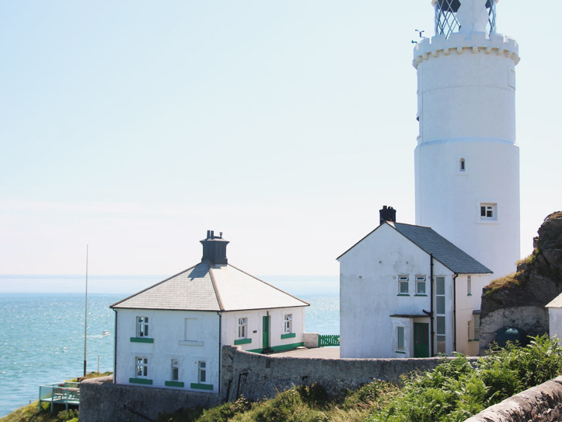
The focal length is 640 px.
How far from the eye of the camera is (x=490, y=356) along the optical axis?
943cm

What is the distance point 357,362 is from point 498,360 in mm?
13664

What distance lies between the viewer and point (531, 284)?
2489cm

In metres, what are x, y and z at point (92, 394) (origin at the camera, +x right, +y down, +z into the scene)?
(-9.09, 8.87, 31.77)

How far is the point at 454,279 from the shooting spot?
2729 cm

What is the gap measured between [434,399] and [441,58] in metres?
26.9

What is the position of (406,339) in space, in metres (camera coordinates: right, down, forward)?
(5.41, 5.56, 27.46)

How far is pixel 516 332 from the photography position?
78.2ft

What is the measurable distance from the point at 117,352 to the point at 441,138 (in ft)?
63.4

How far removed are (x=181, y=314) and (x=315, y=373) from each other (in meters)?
8.95

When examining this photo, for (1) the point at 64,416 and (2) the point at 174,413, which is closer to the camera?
(2) the point at 174,413

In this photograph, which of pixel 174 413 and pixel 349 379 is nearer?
pixel 349 379

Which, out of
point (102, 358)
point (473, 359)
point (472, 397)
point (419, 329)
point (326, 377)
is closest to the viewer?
point (472, 397)

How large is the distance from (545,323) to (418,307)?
5363 mm

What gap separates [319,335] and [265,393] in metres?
11.4

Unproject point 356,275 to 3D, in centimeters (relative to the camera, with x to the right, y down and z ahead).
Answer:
(349, 297, 2948)

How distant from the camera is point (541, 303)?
80.4 feet

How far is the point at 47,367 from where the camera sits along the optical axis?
7021 cm

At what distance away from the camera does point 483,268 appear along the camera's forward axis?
30.3m

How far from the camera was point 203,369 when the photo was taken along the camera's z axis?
29172mm

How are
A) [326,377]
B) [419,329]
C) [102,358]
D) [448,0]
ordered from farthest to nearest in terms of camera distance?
1. [102,358]
2. [448,0]
3. [419,329]
4. [326,377]

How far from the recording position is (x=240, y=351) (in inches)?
1088

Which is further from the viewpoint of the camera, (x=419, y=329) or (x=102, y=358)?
(x=102, y=358)
